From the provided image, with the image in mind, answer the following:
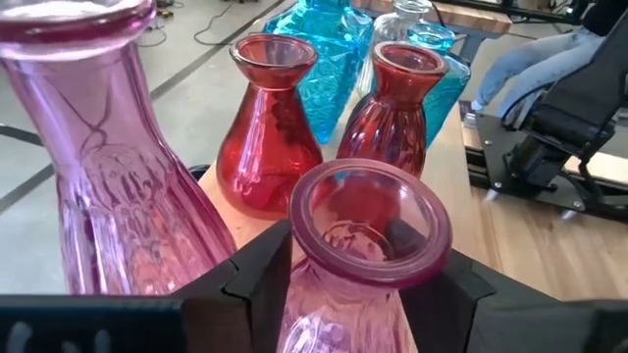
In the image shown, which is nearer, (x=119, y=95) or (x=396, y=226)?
(x=119, y=95)

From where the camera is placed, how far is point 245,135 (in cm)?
17.3

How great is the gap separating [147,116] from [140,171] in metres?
0.01

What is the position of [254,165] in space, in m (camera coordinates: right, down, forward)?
(-0.034, -0.008, 0.176)

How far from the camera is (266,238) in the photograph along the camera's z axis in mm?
87

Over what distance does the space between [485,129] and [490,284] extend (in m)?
0.57

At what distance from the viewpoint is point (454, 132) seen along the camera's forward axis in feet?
1.01

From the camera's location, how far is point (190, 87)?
231.6 cm

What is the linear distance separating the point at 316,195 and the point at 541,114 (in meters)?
0.42

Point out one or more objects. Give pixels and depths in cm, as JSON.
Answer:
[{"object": "small pink vase", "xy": [368, 230], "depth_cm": 9.0}, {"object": "taller pink vase", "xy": [89, 167], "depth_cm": 7.0}]

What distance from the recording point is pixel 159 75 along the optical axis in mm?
2404

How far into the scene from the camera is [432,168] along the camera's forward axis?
264 millimetres

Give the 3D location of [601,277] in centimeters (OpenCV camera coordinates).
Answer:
(34.3, 11.8, 37.9)

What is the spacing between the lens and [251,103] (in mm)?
166

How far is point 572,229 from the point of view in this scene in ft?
1.42

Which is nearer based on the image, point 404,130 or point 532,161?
point 404,130

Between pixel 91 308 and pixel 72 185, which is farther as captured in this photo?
pixel 72 185

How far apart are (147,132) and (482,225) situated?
1.445 feet
